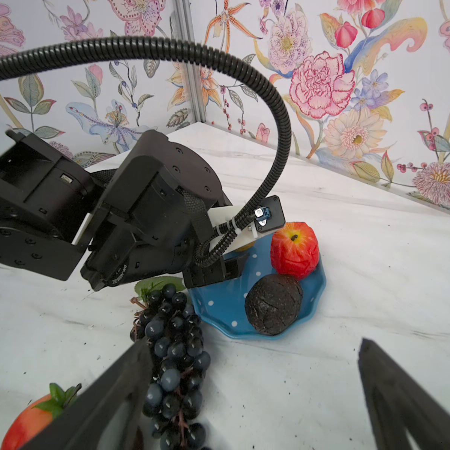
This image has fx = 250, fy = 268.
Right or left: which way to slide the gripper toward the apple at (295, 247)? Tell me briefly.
Confirmed: right.
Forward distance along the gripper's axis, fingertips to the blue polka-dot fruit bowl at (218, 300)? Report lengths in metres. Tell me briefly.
Looks like 0.20 m.
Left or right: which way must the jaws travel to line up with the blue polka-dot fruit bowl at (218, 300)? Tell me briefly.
From what I can see, left.
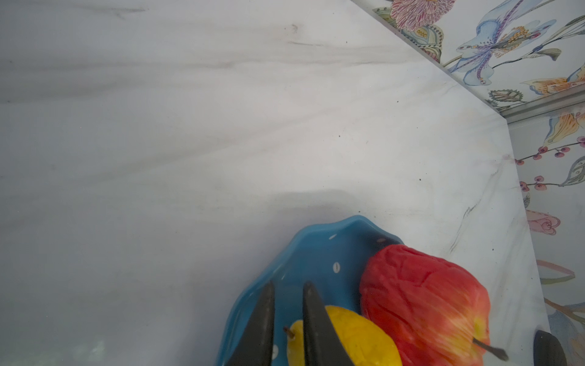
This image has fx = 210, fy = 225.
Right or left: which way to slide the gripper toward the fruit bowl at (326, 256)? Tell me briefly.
Confirmed: right.
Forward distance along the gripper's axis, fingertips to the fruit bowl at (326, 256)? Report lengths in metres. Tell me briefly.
Looks like 0.04 m.
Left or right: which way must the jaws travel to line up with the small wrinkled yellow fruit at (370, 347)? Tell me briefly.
From what I can see, right.
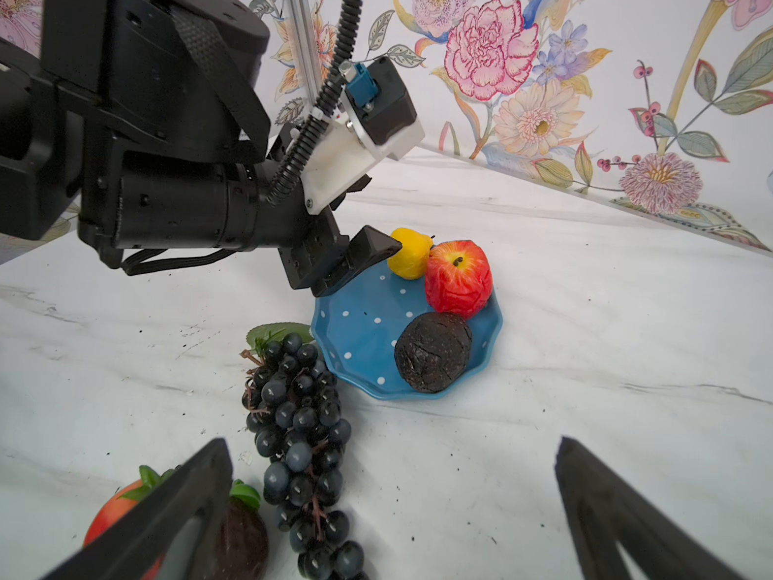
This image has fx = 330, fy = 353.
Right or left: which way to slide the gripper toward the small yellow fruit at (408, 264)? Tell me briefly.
Confirmed: right.
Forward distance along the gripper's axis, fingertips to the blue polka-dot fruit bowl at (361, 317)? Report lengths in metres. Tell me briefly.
Looks like 0.24 m.
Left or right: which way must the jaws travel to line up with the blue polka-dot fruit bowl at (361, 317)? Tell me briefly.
From what I can see, left.
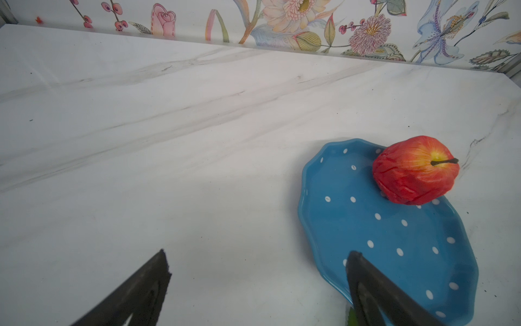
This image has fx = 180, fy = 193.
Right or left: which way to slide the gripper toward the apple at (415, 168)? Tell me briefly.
Confirmed: right.
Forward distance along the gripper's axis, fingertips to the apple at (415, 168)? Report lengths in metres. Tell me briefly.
Looks like 0.09 m.
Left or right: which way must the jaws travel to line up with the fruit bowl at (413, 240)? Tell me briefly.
From what I can see, right.
